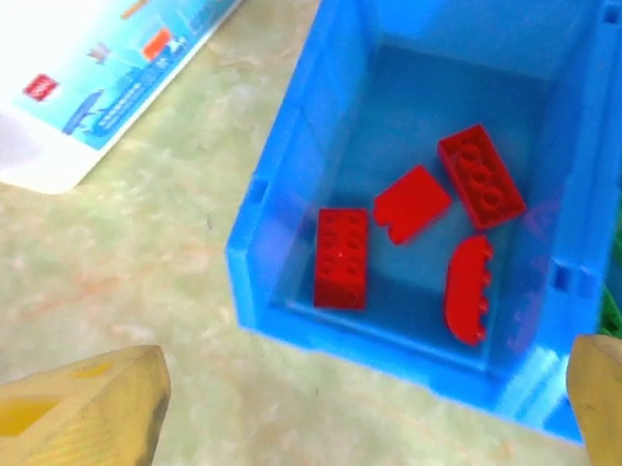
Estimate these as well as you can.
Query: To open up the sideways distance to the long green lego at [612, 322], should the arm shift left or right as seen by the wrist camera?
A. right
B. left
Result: B.
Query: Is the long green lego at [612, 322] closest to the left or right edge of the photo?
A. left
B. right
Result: B.
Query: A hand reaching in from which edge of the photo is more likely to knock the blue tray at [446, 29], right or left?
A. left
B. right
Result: B.
